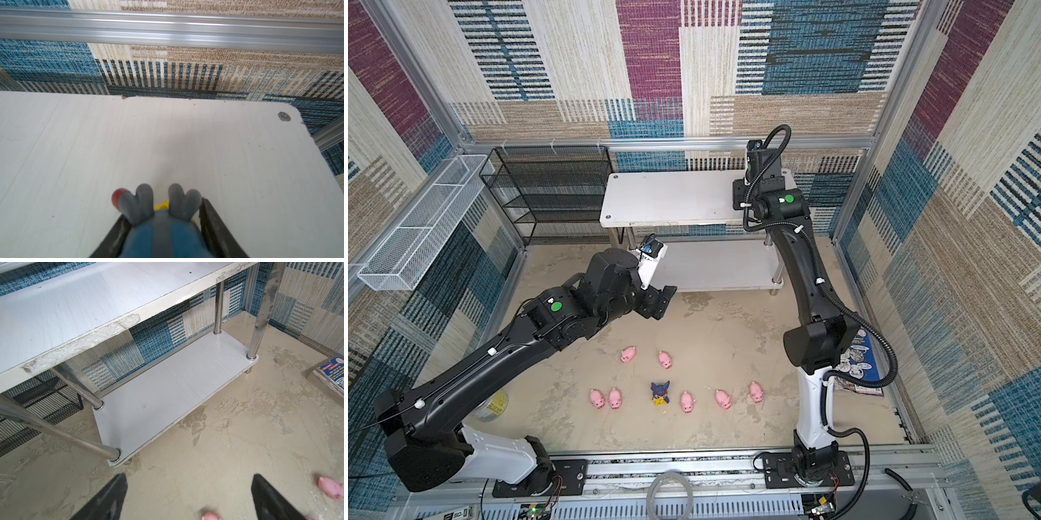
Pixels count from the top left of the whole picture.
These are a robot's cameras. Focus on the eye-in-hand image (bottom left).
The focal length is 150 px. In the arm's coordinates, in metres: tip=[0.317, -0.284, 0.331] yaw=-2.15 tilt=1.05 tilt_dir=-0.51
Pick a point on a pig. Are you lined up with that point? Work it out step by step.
Pig: at (331, 488)
Spot straight below the gripper: (205, 482)
Gap right in the image ≈ 0.261 m
Gap up in the image ≈ -0.016 m
Image right, in the arm's axes = (cos(yaw), sin(yaw)) = (cos(-2.15), sin(-2.15)) = (-0.547, -0.837)
Image up, in the arm's axes = (-sin(yaw), cos(yaw)) = (0.837, -0.547)
Move = gap right × image right + gap up × image up = 0.261 × (-0.547, -0.837) + (-0.016) × (0.837, -0.547) = (-0.156, -0.210) m
Goal = tip + move = (0.317, -0.284) + (-0.156, -0.210) = (0.161, -0.494) m
Length of the move = √((-0.156)² + (-0.210)²) = 0.262 m
Lined up (within 0.02 m)? 0.262 ≥ 0.02, so no
